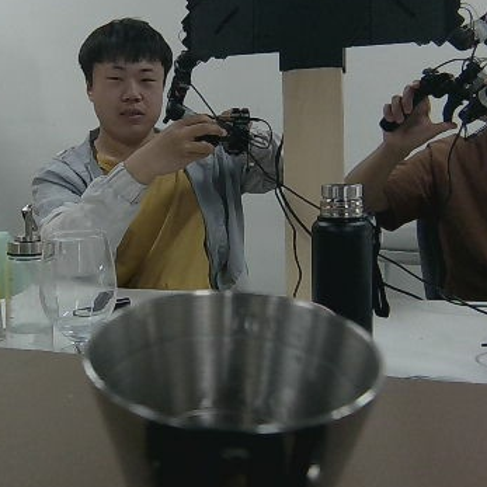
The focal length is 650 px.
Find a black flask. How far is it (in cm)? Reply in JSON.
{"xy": [341, 229], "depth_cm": 74.7}
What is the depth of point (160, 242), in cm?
140.2
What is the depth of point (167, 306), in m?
0.298
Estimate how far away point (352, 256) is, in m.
0.745
